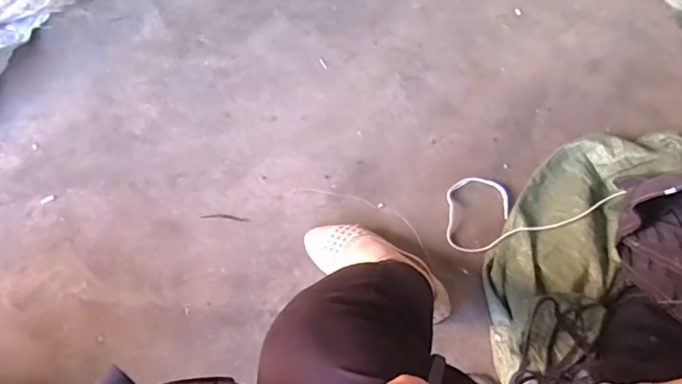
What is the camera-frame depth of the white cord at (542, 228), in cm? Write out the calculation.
Opposite edges: (446, 193), (624, 193)
True size across the view ≈ 29.6 cm
Size in pixels = 624 − 446 = 178 px
Focal length ≈ 490 px
Depth = focal length × true size / size in pixels = 490 × 29.6 / 178 = 81.5 cm
